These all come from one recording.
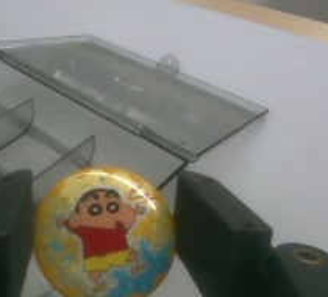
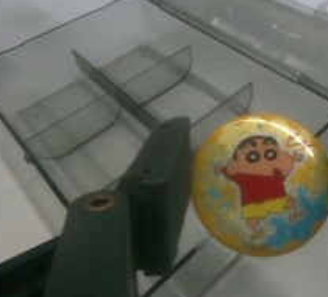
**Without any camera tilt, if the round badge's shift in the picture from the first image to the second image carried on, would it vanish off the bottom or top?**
Top.

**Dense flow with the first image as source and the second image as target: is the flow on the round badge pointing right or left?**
Right.

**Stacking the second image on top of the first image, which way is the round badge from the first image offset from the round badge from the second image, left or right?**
Left.

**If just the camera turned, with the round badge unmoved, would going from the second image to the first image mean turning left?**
No.

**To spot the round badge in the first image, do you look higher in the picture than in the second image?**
No.

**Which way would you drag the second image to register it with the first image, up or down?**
Down.

